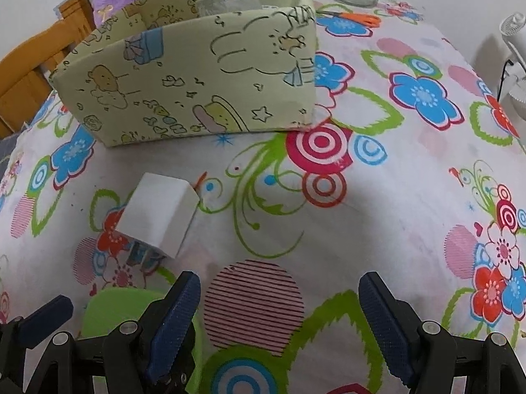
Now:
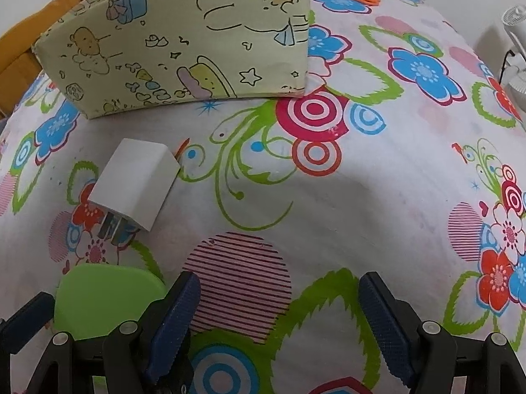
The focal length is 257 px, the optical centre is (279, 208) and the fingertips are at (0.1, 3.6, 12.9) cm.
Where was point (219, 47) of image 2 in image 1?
[232, 88]
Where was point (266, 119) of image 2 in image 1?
[277, 153]
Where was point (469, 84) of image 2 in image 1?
[467, 104]
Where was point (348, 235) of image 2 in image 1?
[353, 260]
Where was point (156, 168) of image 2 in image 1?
[179, 204]
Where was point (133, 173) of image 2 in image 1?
[158, 208]
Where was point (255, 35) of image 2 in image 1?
[265, 78]
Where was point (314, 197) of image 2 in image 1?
[323, 226]
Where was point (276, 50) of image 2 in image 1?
[285, 90]
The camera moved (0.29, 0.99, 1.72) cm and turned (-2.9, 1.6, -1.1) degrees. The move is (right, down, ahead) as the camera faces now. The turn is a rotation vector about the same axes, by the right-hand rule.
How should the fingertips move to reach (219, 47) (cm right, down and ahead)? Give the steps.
Match in image 1: (232, 88)
Lens distortion: too large to triangulate
Depth ≈ 12.3 cm
Right of the camera ≈ -3.4 cm
Down from the camera ≈ -9.2 cm
From the fingertips = (right, down, depth) − fingertips = (-3.4, -9.2, 12.3) − (0.1, 3.6, 12.9) = (-3.5, -12.8, -0.6) cm
Would closing now pinch that exact spot? no
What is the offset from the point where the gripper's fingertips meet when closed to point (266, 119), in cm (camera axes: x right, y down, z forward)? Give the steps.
Match in image 1: (277, 153)
Lens distortion: too large to triangulate
Depth ≈ 16.3 cm
Right of the camera ≈ -0.8 cm
Down from the camera ≈ -5.9 cm
From the fingertips = (right, down, depth) − fingertips = (-0.8, -5.9, 16.3) − (0.1, 3.6, 12.9) = (-0.9, -9.5, 3.4) cm
Would closing now pinch that exact spot? no
